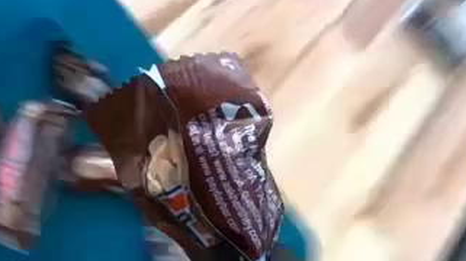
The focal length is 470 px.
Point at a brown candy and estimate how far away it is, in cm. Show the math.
Pixel: (26, 163)
Edge pixels: (1, 241), (47, 104)
Span in pixels = sqrt((47 - 1)**2 + (241 - 104)**2) = 145 px
True span ~ 8.6 cm
Distance from the camera = focal length * true span / span in pixels = 470 * 8.6 / 145 = 27.9 cm
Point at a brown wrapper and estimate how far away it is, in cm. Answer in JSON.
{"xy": [182, 122], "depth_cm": 9.3}
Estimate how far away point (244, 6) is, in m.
0.392
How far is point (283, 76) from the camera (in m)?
0.396
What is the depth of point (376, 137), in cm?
42.6
